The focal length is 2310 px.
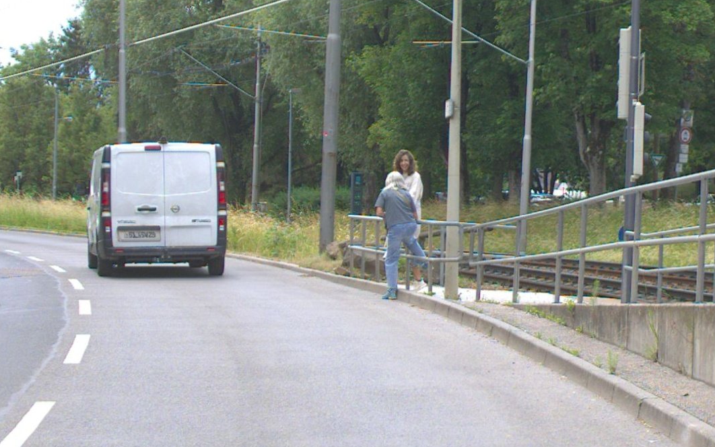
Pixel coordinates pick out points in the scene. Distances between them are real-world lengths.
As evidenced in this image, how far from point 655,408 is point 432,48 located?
217 feet

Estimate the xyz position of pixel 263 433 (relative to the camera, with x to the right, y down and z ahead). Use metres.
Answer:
(-0.55, 1.22, 13.56)

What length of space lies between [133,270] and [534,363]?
15159mm

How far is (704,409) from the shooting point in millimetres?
13787

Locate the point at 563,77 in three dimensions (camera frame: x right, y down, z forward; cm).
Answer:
(688, -486, 7697)

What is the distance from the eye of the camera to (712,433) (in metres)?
12.5

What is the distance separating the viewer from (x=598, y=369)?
16.8m

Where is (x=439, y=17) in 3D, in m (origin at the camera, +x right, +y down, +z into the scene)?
(2.82, -7.05, 79.16)

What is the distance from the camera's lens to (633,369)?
15.9 m

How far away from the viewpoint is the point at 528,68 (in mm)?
78908

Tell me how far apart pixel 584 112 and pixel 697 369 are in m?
64.7

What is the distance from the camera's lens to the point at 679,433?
13.1 m

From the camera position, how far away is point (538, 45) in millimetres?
71614

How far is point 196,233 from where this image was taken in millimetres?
32704

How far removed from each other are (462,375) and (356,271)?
49.1 feet

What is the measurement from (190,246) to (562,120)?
46.0 metres

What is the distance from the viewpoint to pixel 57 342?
20563mm

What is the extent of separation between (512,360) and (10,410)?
5.48 m
